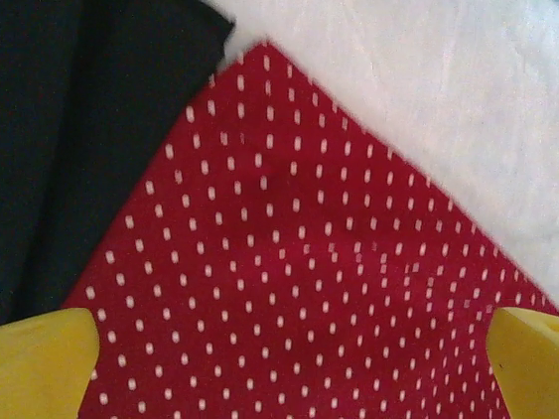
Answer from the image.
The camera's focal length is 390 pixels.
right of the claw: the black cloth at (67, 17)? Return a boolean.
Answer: false
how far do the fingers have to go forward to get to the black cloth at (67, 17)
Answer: about 7.7 cm
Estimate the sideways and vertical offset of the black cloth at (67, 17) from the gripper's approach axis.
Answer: left: 7.7 cm, then up: 6.5 cm
